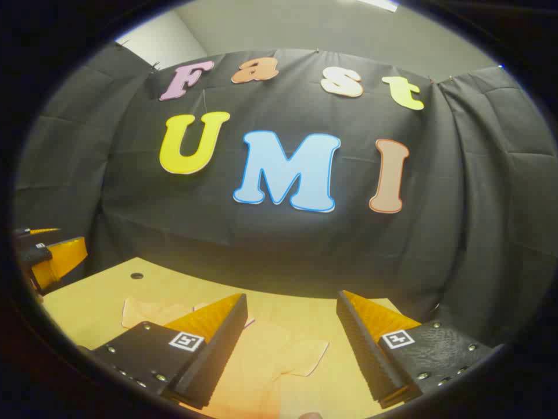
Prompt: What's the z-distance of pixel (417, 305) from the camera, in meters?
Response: Estimated at 0.539 meters.

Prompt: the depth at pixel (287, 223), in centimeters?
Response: Looks like 62.9 centimeters.

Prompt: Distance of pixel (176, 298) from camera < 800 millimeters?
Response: Yes.

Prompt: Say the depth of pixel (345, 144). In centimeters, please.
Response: Looks like 60.8 centimeters.

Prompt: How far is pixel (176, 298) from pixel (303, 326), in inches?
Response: It's about 16.4 inches.

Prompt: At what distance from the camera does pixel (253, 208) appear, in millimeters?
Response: I'd say 641 millimeters.

